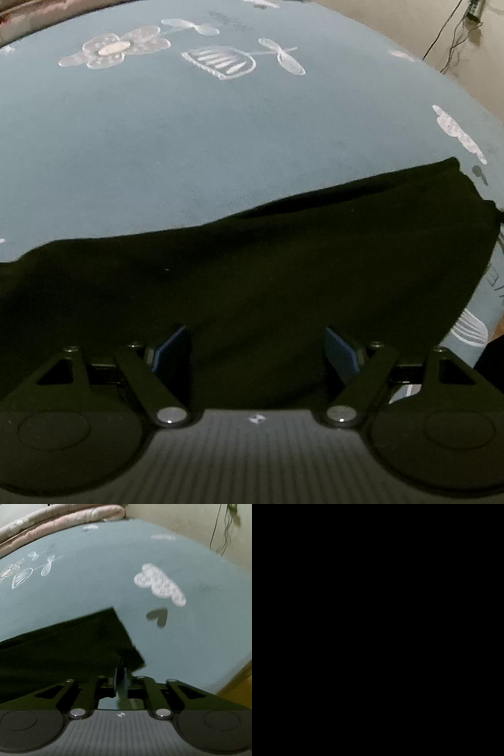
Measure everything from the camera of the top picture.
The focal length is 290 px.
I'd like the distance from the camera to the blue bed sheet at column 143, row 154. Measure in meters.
0.220 meters.

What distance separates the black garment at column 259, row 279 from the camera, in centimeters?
Close to 16.6 centimeters.

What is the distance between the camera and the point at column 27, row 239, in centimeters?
16.7 centimeters.

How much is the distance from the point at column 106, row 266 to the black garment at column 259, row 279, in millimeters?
Around 89 millimeters.

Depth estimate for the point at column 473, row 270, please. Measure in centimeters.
It's about 20.5 centimeters away.

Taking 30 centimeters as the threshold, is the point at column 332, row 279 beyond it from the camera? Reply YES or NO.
NO

